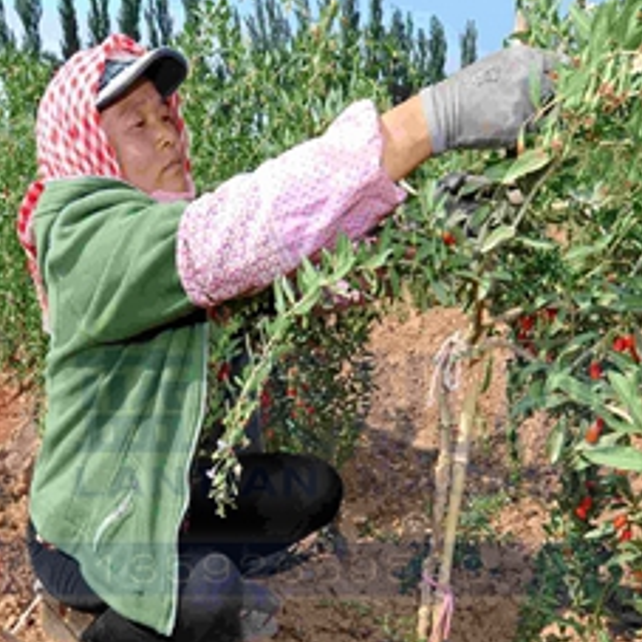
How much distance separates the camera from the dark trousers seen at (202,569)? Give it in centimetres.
Approx. 127.7cm
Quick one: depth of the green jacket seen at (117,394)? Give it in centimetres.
Approx. 117.5cm
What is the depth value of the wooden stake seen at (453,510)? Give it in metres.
Approx. 1.076m
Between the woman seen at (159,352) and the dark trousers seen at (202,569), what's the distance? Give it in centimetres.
Approx. 33.3cm
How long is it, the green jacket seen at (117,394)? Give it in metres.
Approx. 0.574m
